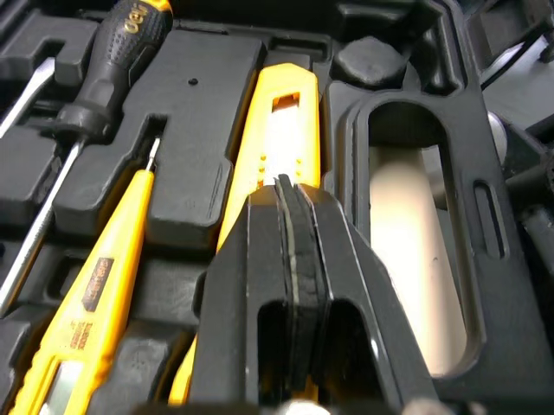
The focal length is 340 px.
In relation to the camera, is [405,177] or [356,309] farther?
[405,177]

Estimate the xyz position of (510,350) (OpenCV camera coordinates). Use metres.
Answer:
(0.054, 0.033, 0.078)

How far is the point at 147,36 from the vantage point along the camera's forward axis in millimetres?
134

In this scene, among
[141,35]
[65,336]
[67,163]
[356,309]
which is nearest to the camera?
[356,309]

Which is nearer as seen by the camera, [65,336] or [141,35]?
[65,336]

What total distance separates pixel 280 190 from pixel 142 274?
5.0 centimetres

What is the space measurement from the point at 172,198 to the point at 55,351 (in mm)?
49

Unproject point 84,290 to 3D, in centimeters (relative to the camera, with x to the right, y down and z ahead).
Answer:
(-5.2, 2.2, 9.0)

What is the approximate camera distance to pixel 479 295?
84 mm

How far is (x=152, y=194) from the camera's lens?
4.15 inches

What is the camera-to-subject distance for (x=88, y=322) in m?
0.086

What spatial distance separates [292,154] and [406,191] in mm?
46

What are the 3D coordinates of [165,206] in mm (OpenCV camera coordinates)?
(-34, 0, 102)

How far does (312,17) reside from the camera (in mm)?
152

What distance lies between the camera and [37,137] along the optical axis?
0.113 metres

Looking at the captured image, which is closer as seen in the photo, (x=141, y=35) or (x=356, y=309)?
(x=356, y=309)

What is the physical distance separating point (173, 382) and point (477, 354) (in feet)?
0.235

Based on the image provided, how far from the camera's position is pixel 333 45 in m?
0.155

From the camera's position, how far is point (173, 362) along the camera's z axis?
0.273 feet

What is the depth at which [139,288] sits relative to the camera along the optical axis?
100 mm

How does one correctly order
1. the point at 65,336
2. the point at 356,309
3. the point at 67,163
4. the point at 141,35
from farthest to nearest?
the point at 141,35 > the point at 67,163 > the point at 65,336 > the point at 356,309

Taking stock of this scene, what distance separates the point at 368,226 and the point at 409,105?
5.1 cm

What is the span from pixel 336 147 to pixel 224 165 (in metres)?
0.037
